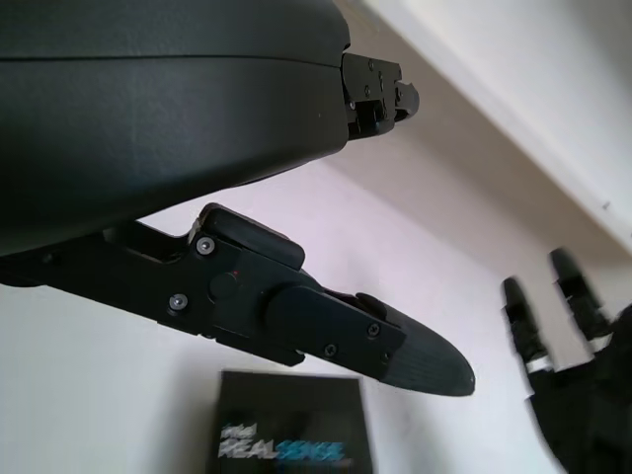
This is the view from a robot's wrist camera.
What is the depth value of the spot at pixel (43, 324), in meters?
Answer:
0.22 meters.
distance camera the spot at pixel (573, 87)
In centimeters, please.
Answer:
Its depth is about 56 centimeters.
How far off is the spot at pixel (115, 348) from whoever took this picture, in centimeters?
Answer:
The camera is 24 centimeters from the spot at pixel (115, 348).
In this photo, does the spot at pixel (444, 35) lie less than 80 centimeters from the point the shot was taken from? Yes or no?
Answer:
Yes.
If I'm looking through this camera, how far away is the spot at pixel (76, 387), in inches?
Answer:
About 8 inches from the camera.
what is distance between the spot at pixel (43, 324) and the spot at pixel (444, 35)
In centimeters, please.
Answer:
Somewhere around 53 centimeters.
